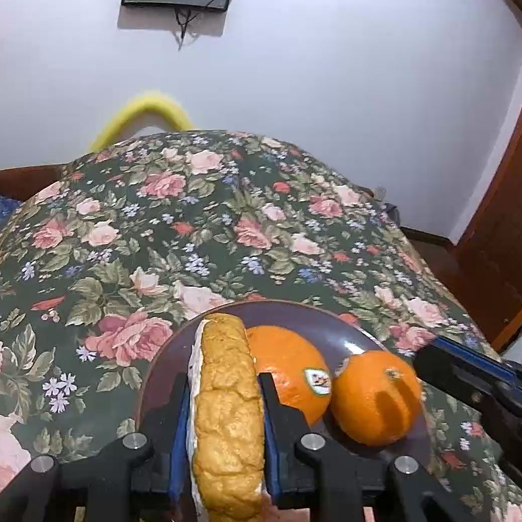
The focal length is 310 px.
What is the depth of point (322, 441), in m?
0.075
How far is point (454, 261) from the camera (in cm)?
179.3
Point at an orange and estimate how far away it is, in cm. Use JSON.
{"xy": [299, 369], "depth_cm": 14.6}
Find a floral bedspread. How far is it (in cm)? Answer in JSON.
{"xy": [36, 351], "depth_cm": 17.2}
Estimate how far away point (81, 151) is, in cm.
112.3
